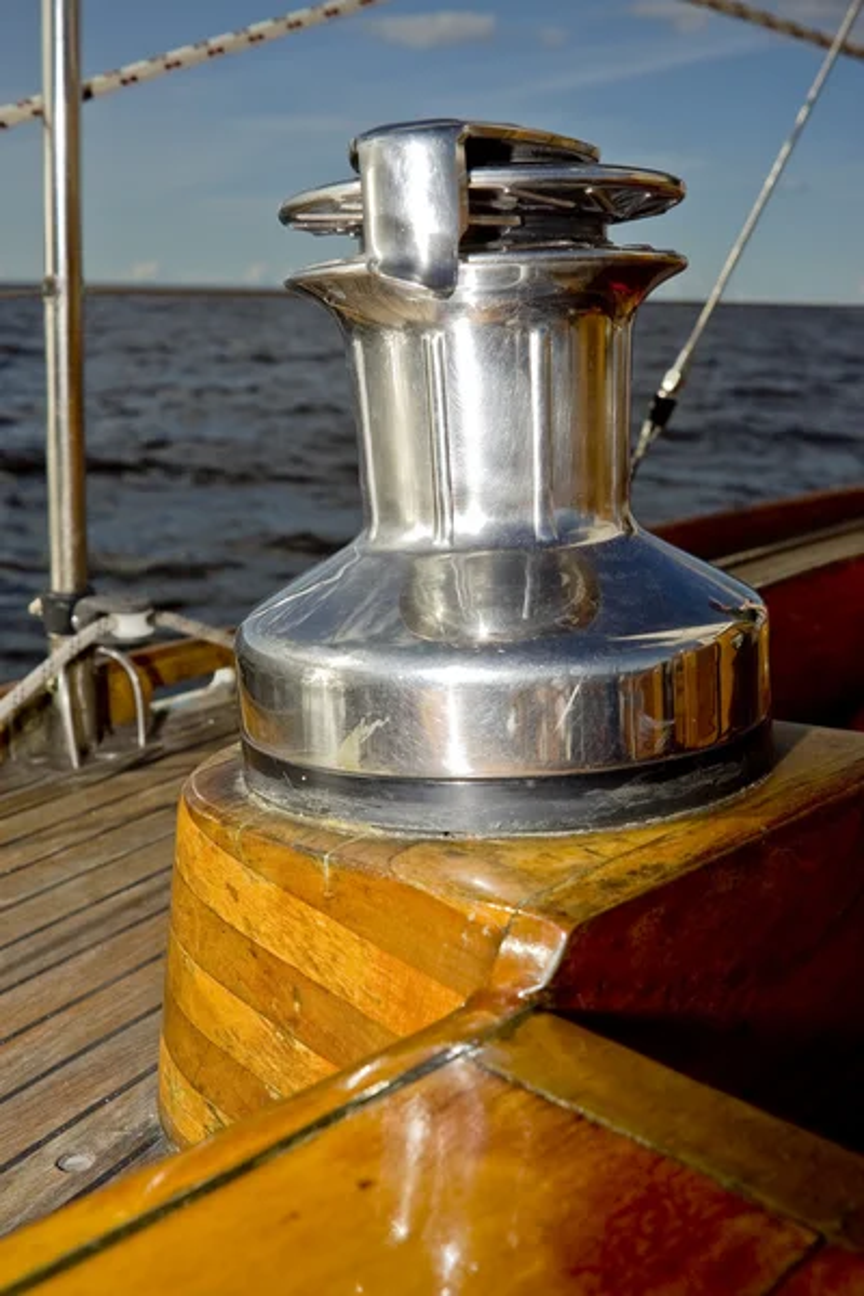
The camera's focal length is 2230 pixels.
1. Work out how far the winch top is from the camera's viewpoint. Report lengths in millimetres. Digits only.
779
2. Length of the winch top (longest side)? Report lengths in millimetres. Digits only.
140
